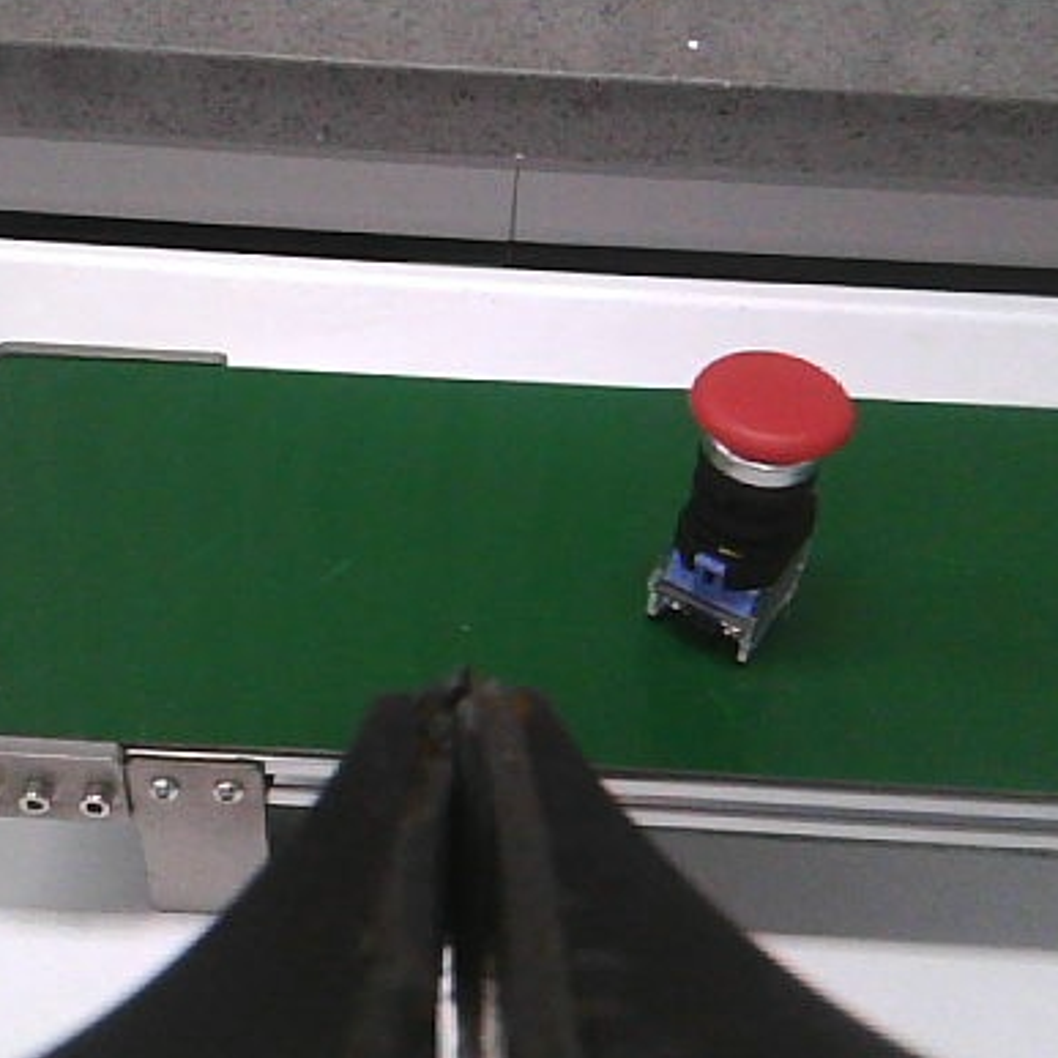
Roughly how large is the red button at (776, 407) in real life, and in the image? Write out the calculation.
True size ≈ 3.9 cm
Endpoints: (693, 407), (854, 407)
Size in pixels = 854 − 693 = 161 px
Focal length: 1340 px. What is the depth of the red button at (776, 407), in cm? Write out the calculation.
Distance from the camera = focal length × true size / size in pixels = 1340 × 3.9 / 161 = 32.5 cm
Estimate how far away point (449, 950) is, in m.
0.108
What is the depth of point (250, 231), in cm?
60.7
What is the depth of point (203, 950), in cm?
7.5
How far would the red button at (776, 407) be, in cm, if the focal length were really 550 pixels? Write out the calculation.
Distance from the camera = focal length × true size / size in pixels = 550 × 3.9 / 161 = 13.3 cm
